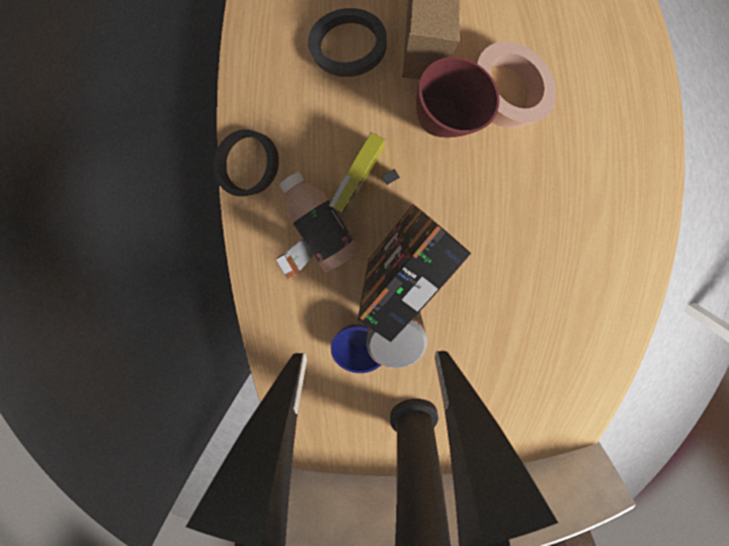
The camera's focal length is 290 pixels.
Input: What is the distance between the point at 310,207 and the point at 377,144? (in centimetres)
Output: 11
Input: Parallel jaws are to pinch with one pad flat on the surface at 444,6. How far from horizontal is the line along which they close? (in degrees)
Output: 90
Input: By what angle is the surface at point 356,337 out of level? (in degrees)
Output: 0
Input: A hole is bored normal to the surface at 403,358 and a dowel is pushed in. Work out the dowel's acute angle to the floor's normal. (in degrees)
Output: 0
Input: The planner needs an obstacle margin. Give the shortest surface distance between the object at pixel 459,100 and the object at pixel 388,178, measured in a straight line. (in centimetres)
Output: 6
